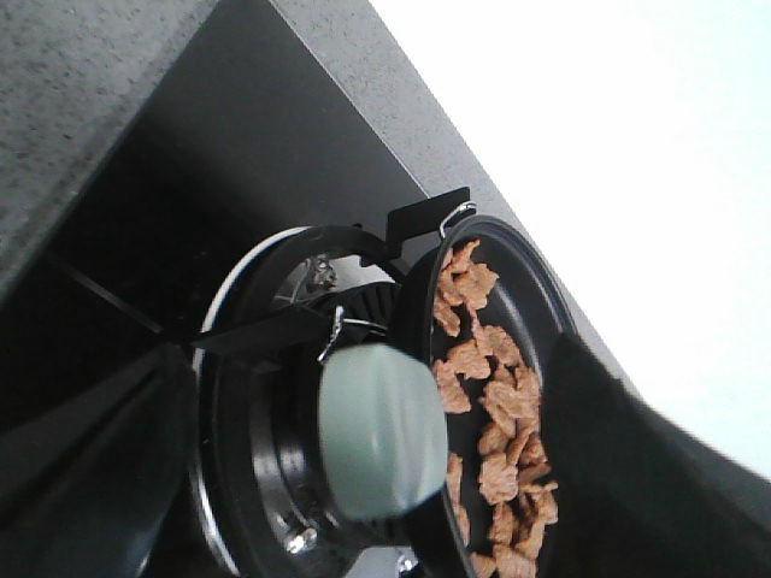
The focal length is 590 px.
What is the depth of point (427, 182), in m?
0.41
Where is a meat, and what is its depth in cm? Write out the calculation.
Location: (499, 487)
Endpoints: (495, 452), (501, 501)
Size in the image = √((501 − 495)² + (501 − 452)²) = 49 px
Real size ≈ 1.9 cm
Depth = focal length × real size ÷ size in the image = 590 × 1.9 ÷ 49 = 22.9 cm
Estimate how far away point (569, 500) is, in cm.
9.0
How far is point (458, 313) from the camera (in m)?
0.26
